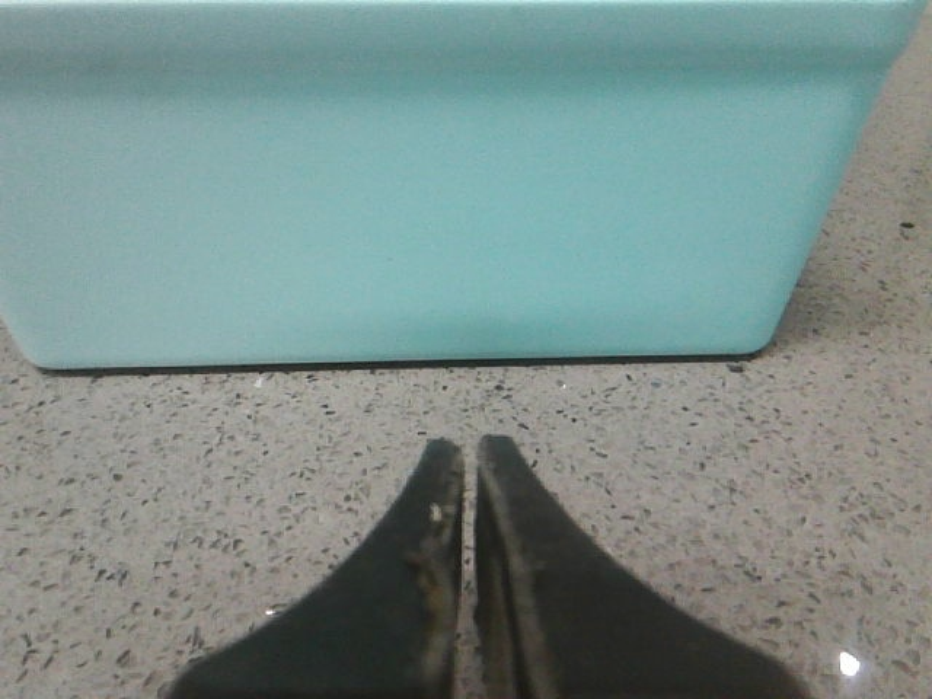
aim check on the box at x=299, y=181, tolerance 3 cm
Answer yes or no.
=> No
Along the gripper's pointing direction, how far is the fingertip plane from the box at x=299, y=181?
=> 0.077 m
